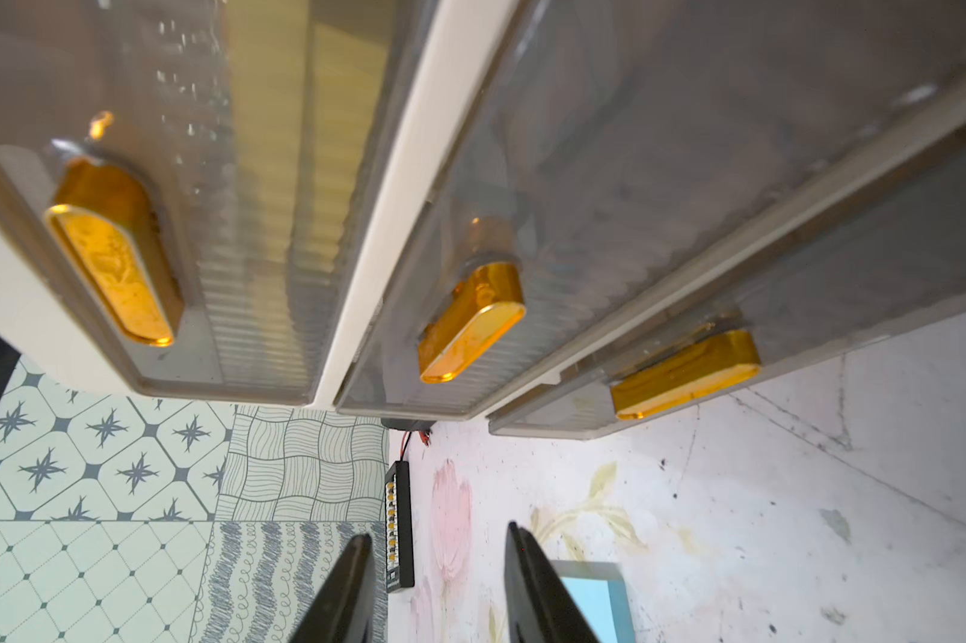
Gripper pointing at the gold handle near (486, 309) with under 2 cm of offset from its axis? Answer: no
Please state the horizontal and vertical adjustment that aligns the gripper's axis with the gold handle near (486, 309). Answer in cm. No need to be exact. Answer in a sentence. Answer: Shift 1 cm right and 5 cm up.
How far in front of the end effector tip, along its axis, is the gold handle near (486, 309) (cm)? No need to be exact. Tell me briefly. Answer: 3 cm or so.
